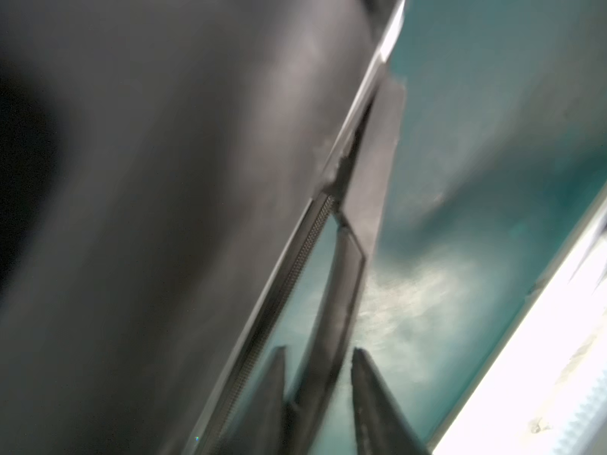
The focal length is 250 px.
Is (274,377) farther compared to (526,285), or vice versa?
(526,285)

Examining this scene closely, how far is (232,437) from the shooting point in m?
0.06

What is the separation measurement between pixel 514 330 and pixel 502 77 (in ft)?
0.83

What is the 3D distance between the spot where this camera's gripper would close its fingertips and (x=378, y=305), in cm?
17.8

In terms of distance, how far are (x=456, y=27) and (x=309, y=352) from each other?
32.6cm

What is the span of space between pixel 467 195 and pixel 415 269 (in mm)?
92

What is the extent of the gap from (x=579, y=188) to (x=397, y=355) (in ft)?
0.86

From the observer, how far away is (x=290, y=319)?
256mm

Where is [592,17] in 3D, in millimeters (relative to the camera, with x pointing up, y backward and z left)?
(216, -251, -317)

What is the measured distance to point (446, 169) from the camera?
0.25m

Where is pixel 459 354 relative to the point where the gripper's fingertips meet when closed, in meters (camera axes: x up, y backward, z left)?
(-0.077, -0.164, -0.159)

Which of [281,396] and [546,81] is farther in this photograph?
[546,81]

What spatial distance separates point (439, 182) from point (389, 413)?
0.24 metres

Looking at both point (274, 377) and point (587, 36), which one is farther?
point (587, 36)

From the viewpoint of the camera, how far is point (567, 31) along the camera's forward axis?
0.25 m

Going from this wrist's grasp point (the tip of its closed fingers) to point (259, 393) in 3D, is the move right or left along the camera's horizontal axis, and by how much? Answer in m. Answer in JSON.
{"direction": "left", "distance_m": 0.019}

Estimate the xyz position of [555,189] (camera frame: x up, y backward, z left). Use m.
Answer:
(0.039, -0.256, -0.276)

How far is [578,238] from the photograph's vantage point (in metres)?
0.26

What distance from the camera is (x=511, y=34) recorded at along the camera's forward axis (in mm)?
251

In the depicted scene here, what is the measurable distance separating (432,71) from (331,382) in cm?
28.8

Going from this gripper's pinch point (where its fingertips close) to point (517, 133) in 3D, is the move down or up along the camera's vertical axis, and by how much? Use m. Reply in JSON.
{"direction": "up", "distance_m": 0.143}

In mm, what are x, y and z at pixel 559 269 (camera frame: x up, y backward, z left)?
(-43, -256, -279)

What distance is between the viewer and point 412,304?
0.845 ft

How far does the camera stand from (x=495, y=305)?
0.850 ft

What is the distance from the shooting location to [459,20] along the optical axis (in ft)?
0.82
